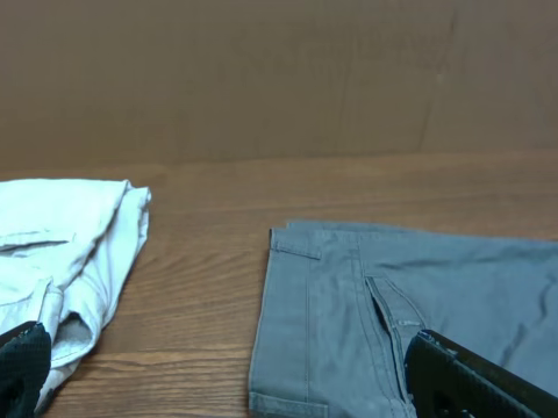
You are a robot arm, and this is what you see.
Measured against the claw, the grey cloth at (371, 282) lies right.
The approach depth from the fingertips to the grey cloth is about 209 mm.
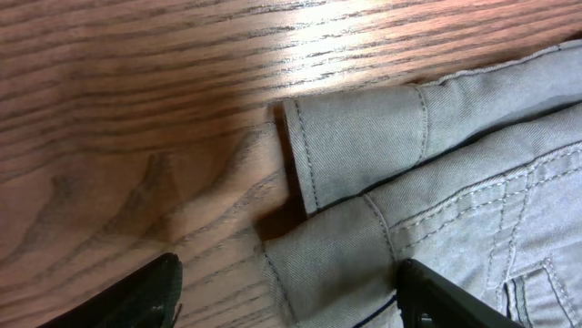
Measured against the claw, the grey cloth at (477, 212) lies right.
The approach depth from the fingertips to the grey cloth at (477, 212) is about 10 mm.
